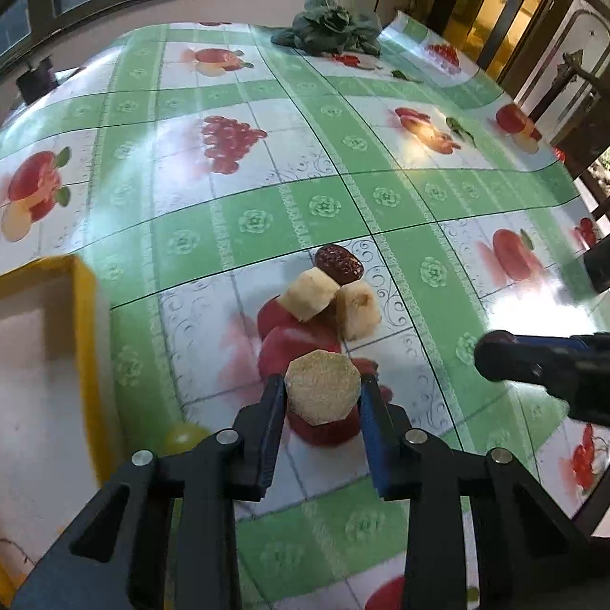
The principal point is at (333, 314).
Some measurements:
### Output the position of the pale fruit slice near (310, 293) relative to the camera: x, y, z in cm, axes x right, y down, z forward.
(-0.5, -0.7, 14.1)

